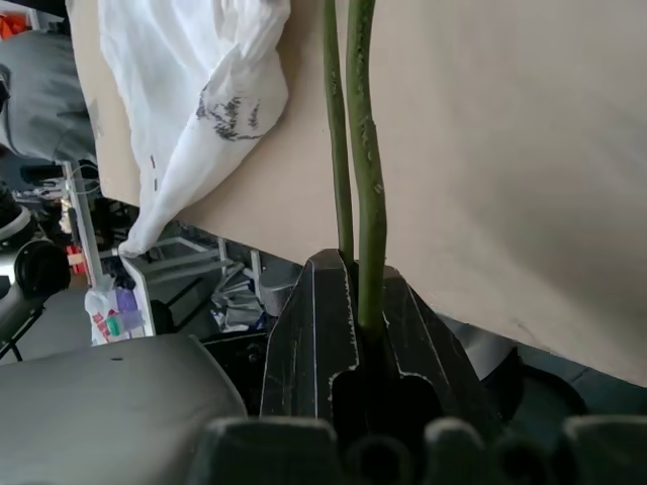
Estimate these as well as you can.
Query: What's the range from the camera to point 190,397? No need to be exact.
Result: roughly 27 centimetres
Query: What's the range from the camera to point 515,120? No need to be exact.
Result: roughly 11 centimetres
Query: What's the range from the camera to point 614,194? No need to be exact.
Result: roughly 10 centimetres
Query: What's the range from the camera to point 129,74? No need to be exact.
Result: roughly 38 centimetres
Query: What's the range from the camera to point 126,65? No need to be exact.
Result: roughly 38 centimetres
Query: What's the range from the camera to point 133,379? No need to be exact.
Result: roughly 28 centimetres
